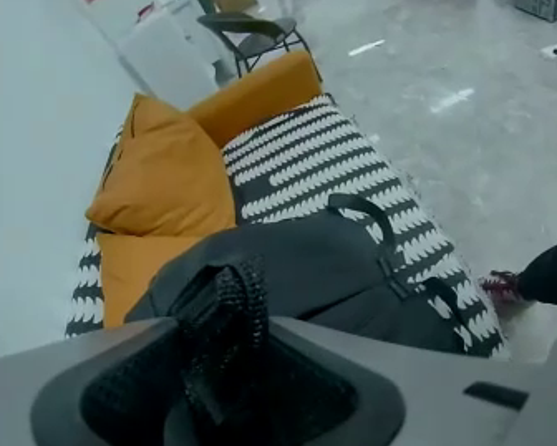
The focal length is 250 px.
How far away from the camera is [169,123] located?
0.651 metres

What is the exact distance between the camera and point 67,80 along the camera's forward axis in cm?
54.8

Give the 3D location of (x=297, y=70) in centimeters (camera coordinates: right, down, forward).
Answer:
(8.9, -53.9, 82.5)

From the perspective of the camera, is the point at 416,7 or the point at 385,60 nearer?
the point at 385,60

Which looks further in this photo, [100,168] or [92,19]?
[92,19]

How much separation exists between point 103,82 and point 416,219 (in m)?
1.166

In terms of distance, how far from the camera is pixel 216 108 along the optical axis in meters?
0.845

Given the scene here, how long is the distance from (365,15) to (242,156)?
234.1 centimetres

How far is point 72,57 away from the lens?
595 millimetres

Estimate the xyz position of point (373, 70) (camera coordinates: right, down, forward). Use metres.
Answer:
(0.689, -1.003, 1.555)

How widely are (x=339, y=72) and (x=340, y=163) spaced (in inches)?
52.40

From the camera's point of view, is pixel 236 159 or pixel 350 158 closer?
pixel 350 158

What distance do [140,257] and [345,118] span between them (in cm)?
76.5

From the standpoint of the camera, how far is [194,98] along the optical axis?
122.5cm

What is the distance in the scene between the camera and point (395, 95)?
1.376 meters

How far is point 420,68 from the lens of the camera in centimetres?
142.5

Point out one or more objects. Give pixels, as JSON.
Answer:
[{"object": "black woven strap", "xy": [224, 309]}]

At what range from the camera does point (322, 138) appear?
0.798 meters
